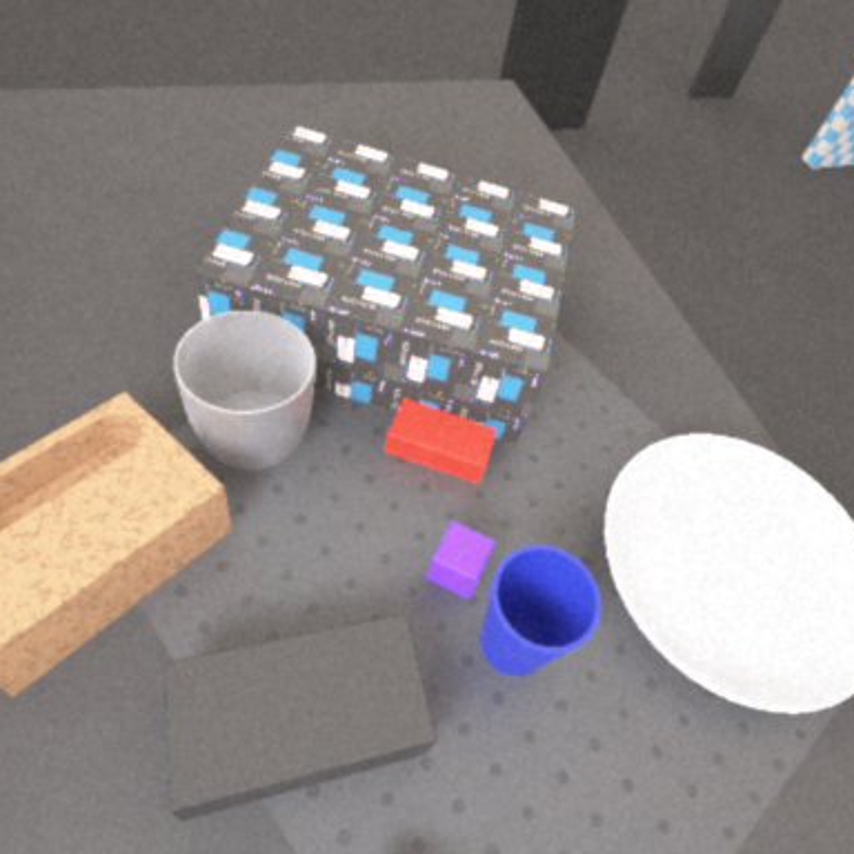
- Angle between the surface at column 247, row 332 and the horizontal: 89 degrees
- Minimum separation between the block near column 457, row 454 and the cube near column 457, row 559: 5.5 centimetres
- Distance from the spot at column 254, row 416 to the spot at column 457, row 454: 14.9 centimetres
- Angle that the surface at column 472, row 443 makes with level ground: 0 degrees
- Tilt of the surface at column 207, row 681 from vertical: 90 degrees
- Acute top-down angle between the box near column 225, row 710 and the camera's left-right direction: 14 degrees
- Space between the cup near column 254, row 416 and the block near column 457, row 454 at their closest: 5.8 centimetres
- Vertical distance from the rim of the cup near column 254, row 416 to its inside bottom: 7.8 centimetres
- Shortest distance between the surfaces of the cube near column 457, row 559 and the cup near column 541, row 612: 1.5 centimetres
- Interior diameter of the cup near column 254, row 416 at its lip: 8.5 centimetres
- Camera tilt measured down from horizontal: 54 degrees
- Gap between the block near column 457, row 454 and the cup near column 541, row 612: 9.6 centimetres
